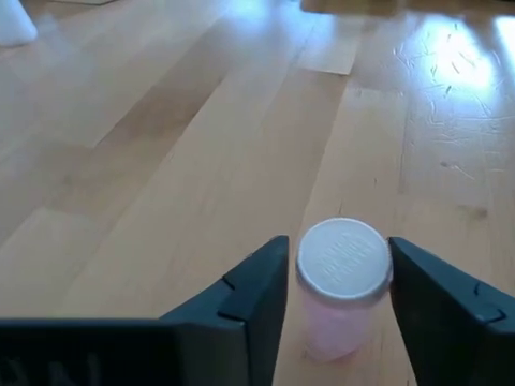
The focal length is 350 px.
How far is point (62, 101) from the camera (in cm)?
25.2
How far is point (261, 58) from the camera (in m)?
0.293
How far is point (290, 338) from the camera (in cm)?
14.1
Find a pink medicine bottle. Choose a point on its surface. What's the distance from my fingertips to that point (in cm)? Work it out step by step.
Where the fingertips would meet: pixel (338, 256), depth: about 11.0 cm
Pink medicine bottle: pixel (338, 311), depth: about 9.4 cm
Forward = object depth - fingertip depth = 9.4 - 11.0 = -1.6 cm
Right of the fingertips: about -0.1 cm
Down from the fingertips: about 1.2 cm
Straight-line distance = sqrt(forward^2 + right^2 + down^2) = sqrt((-1.6)^2 + (-0.1)^2 + 1.2^2) = 2.0 cm
